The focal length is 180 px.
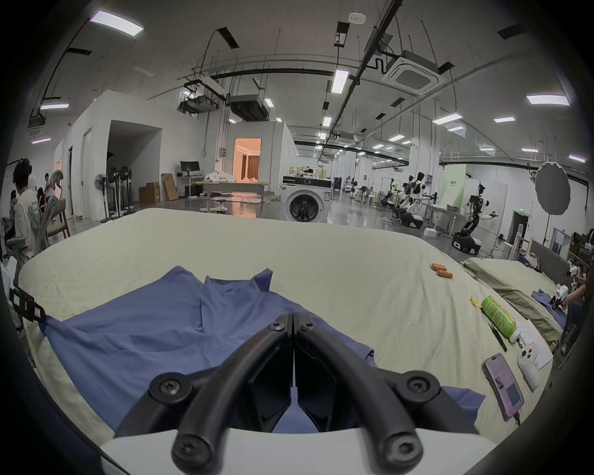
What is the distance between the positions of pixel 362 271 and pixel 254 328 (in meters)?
0.370

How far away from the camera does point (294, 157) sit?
788.5 centimetres

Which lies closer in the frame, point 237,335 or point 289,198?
point 237,335

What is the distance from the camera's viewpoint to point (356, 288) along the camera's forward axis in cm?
43.2

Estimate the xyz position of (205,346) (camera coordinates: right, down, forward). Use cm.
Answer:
(-14.7, 17.4, 22.2)

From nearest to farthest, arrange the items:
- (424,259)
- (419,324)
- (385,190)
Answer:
(419,324) < (424,259) < (385,190)

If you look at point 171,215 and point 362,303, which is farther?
point 171,215

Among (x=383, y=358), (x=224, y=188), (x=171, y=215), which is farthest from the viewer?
(x=224, y=188)

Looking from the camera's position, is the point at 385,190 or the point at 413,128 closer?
the point at 413,128

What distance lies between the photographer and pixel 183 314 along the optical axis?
270 mm

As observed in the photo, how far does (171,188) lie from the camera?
14.795 ft

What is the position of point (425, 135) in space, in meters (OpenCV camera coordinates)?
(5.040, -4.037, 4.916)

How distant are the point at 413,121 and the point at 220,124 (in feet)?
25.372

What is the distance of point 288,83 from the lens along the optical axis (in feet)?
18.576

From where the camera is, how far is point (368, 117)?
707.4 centimetres

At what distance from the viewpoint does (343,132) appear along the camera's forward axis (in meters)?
7.322

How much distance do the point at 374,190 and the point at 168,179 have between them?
8.238 m

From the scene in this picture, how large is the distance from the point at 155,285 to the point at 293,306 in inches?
13.13

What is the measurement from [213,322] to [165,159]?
6.132 meters

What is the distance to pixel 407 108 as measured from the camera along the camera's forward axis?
14.630 ft

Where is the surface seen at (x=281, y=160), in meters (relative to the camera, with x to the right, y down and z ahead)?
(-0.618, -3.137, 6.652)

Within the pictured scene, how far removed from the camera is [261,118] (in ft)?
19.059

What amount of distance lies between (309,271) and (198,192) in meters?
6.374
